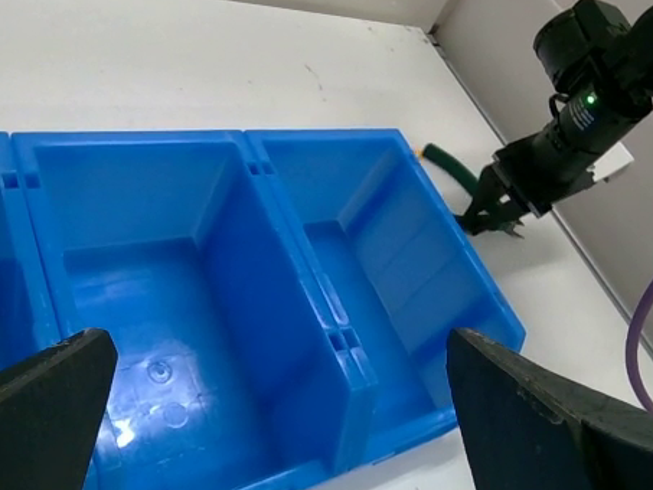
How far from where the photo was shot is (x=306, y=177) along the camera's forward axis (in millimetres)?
466

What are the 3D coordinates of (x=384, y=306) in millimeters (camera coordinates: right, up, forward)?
(52, -56, 512)

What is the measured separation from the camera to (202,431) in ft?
1.228

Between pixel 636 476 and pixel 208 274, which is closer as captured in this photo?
pixel 636 476

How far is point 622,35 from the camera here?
46.9 centimetres

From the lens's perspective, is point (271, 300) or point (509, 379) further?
point (271, 300)

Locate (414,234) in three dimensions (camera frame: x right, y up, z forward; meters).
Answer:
(0.073, 0.008, 0.475)

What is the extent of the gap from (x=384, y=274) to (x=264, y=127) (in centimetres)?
20.6

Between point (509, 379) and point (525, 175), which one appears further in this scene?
point (525, 175)

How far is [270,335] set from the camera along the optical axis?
1.253 feet

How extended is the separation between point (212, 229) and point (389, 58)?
1.539 ft

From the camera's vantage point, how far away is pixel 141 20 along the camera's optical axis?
1.989ft

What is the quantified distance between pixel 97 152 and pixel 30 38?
0.262 metres

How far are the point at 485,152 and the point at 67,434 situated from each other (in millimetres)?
712

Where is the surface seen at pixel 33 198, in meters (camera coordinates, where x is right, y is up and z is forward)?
(-0.158, 0.025, 0.298)

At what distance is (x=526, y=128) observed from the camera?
0.830 meters

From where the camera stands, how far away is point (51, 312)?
265 mm

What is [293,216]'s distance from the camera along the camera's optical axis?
37.7 centimetres

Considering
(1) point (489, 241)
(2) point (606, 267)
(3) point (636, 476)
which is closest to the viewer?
(3) point (636, 476)

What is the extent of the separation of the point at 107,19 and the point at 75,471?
56.8 cm

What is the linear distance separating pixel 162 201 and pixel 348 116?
32.2 centimetres

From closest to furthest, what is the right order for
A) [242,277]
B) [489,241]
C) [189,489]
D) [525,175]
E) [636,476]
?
[636,476]
[189,489]
[242,277]
[525,175]
[489,241]

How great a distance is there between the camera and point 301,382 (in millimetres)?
356
